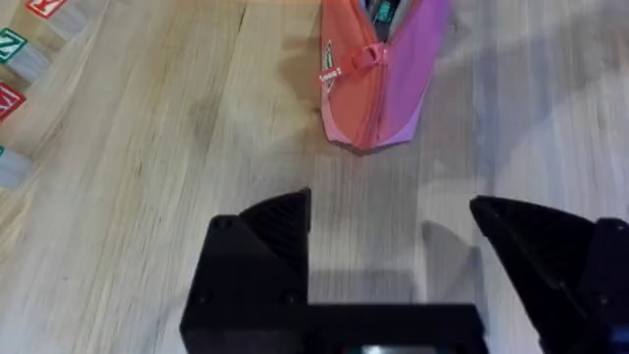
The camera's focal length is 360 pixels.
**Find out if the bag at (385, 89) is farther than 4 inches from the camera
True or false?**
true

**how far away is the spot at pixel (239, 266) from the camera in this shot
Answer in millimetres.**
134 millimetres

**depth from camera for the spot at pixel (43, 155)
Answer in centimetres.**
31.3 centimetres

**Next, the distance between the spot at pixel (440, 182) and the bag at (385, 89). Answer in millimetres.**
100 millimetres

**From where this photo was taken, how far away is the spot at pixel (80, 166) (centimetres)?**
30.9 centimetres

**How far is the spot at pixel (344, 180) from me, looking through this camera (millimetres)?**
303 millimetres

